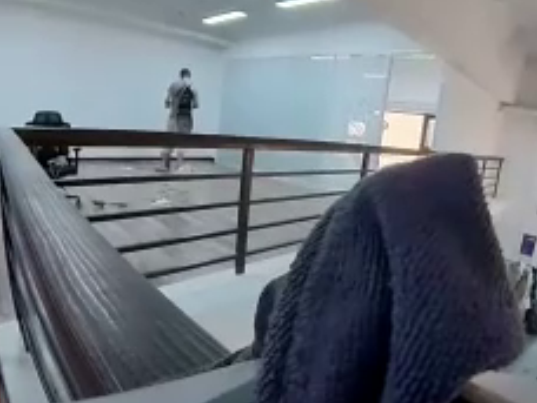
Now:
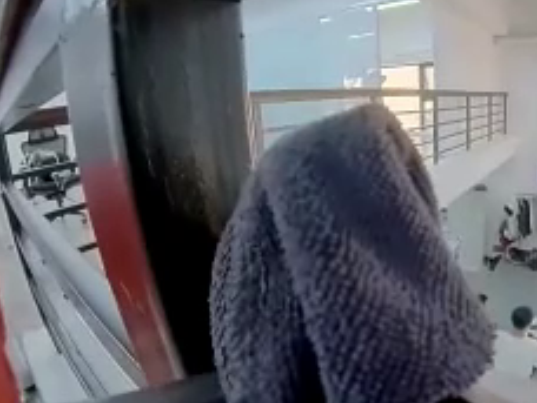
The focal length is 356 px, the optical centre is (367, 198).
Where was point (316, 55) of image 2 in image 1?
[326, 90]
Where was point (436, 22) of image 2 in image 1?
[446, 80]
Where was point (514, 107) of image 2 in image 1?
[508, 173]
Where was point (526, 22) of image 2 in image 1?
[532, 95]
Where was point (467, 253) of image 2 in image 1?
hidden
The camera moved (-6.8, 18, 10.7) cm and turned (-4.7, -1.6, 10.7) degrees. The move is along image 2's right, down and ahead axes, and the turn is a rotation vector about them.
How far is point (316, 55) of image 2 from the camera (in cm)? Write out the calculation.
Same point in image 1: (326, 90)
Lens distortion: too large to triangulate
Depth by eye ≈ 529.3 cm
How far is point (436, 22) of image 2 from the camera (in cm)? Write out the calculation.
Same point in image 1: (446, 80)
Lens distortion: too large to triangulate
Depth by eye ≈ 425.5 cm
